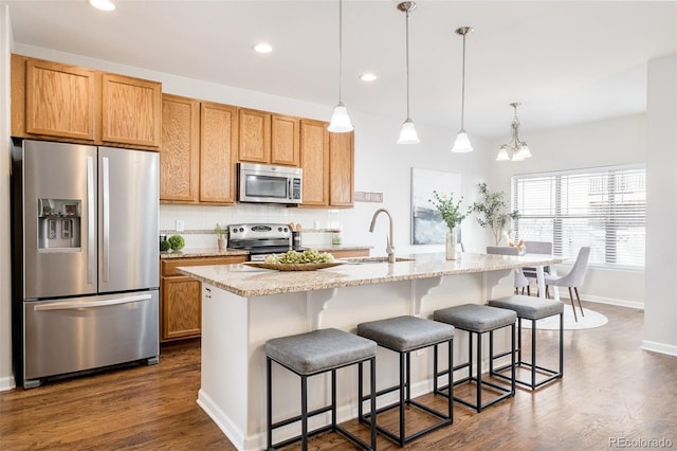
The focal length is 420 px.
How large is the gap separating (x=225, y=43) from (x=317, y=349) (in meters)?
2.69

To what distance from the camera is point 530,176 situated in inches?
276

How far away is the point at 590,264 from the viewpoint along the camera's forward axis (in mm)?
6188

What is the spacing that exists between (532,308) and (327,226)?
9.48 ft

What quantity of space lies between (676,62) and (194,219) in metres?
4.74

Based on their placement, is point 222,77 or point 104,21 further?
point 222,77

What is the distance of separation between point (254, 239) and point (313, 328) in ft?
7.96

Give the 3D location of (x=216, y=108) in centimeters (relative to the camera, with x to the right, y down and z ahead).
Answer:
(-124, -118, 423)

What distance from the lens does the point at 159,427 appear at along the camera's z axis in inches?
93.4

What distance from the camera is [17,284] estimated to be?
3.03 metres

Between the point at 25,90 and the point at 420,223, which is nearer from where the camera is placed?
the point at 25,90

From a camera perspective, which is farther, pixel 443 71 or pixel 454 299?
pixel 443 71

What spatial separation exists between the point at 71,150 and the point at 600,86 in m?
5.15

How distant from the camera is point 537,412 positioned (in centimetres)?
257

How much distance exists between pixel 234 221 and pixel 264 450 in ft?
9.39

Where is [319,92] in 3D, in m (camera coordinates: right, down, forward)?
(-0.21, -1.52, 4.78)

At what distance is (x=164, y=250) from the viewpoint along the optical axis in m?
3.94

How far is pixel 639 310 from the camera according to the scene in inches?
217

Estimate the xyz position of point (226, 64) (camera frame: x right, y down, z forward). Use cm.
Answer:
(-104, -151, 391)

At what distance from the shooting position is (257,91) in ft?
15.6

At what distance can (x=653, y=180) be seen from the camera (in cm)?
379

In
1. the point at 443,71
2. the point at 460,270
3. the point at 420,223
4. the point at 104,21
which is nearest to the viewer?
the point at 460,270

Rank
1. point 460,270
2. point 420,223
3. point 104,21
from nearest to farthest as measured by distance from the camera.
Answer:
point 460,270
point 104,21
point 420,223
